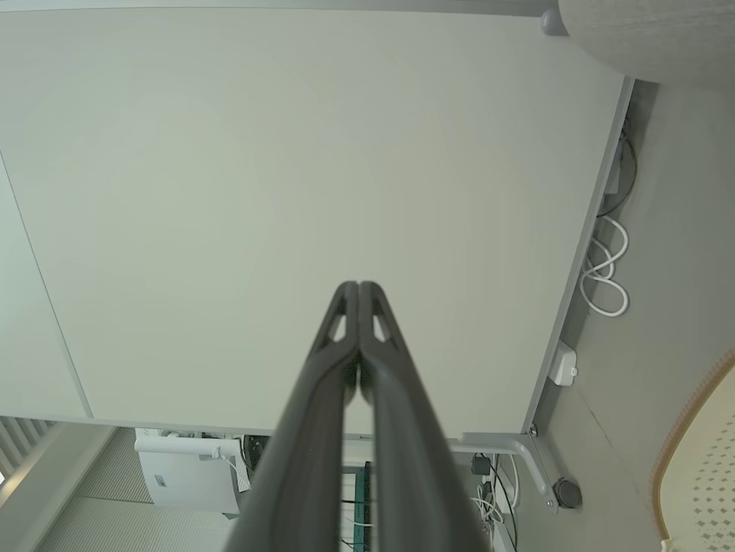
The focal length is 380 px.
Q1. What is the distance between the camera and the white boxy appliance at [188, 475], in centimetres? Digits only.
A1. 123

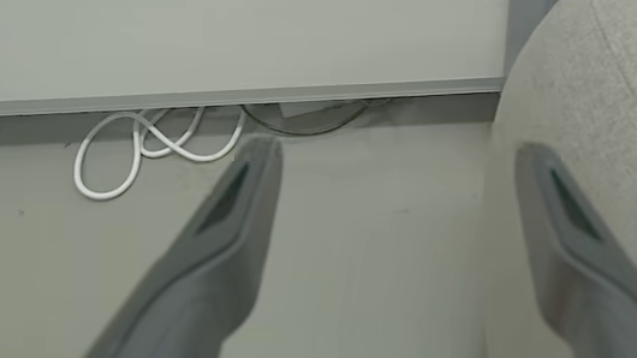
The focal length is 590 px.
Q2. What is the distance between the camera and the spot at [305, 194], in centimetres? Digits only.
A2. 68

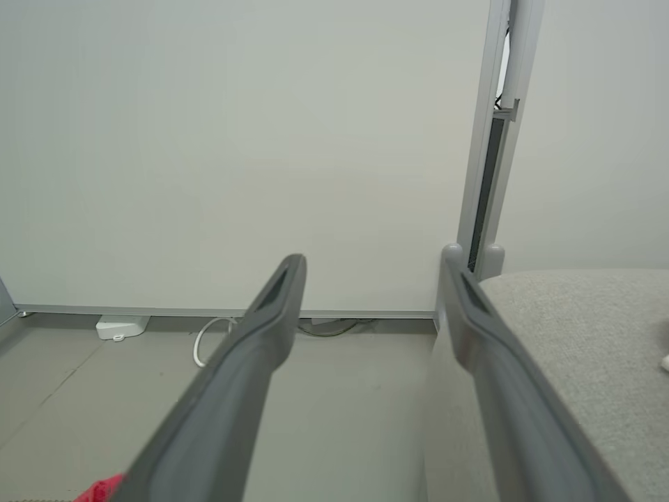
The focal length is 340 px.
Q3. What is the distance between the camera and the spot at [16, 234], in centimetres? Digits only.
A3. 72

